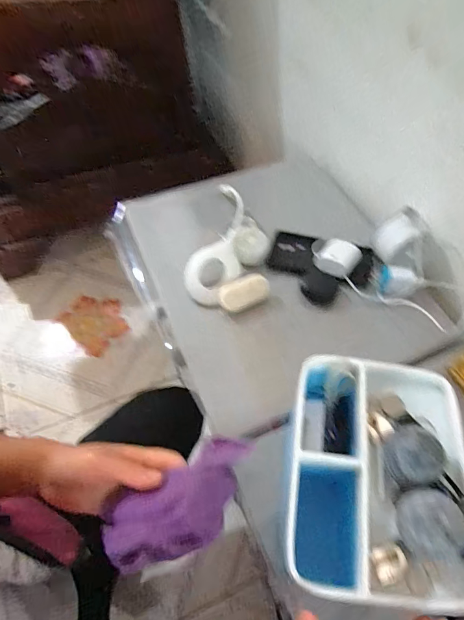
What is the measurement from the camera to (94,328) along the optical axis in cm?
106.6

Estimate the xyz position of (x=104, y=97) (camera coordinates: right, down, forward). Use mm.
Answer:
(-280, -470, 942)

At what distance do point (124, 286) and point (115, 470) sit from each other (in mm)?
860

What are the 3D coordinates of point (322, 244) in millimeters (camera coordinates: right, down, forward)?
(148, -97, 587)

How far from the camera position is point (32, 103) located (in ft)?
3.055

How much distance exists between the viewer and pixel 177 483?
299mm

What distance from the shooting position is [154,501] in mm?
293

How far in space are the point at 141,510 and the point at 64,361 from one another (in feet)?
2.646

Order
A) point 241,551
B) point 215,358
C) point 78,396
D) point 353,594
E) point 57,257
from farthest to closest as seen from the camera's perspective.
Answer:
1. point 57,257
2. point 78,396
3. point 241,551
4. point 215,358
5. point 353,594

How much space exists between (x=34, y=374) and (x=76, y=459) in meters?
0.760

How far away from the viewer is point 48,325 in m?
1.081

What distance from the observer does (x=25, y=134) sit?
97.8cm

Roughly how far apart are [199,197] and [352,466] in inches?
20.75

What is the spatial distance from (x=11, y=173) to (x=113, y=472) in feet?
3.124

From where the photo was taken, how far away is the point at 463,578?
9.82 inches

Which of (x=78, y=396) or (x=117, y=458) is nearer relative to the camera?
(x=117, y=458)

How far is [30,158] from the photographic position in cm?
101.0

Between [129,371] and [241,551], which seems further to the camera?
[129,371]

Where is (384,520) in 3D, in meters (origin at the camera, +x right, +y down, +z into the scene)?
(0.139, 0.193, 0.299)

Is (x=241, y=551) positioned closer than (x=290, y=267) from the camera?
No

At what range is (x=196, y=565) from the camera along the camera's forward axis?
71.1 cm

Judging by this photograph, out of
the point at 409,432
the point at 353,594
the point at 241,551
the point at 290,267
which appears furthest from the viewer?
the point at 241,551

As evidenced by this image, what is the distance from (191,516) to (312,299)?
35.8 centimetres
